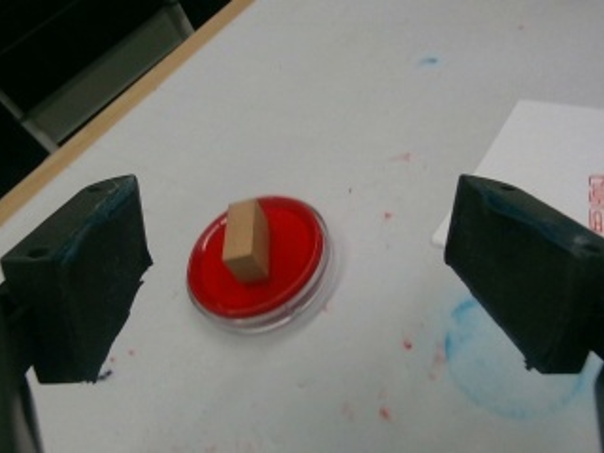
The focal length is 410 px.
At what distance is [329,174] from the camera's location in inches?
9.89

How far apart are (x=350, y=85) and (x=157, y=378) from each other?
23.3cm

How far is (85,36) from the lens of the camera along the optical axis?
1579 millimetres

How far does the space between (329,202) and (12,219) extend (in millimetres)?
301

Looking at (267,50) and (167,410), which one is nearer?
(167,410)

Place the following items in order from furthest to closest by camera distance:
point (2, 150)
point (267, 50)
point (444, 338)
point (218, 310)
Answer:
point (2, 150), point (267, 50), point (218, 310), point (444, 338)

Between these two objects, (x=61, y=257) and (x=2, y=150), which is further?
(x=2, y=150)

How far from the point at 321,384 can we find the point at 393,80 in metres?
0.213

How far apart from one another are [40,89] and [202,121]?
149.8 cm

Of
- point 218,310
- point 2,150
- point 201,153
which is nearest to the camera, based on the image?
point 218,310

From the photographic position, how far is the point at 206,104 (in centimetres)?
36.0

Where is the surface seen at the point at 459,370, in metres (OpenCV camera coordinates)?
(0.060, 0.055, 0.160)

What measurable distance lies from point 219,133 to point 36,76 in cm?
153.2

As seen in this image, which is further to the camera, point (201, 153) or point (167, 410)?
point (201, 153)

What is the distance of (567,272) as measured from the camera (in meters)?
0.074

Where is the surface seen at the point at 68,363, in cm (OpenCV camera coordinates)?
(-4.2, 2.5, 7.1)

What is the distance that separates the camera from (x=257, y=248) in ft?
0.617

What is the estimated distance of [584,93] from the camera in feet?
0.741

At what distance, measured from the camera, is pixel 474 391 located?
0.505ft

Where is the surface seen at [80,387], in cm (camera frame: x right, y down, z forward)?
(-11.9, 8.7, 21.0)

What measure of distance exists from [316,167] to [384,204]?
5.7 centimetres

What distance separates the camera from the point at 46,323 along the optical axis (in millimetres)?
68

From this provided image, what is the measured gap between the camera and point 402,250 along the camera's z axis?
20.2 cm
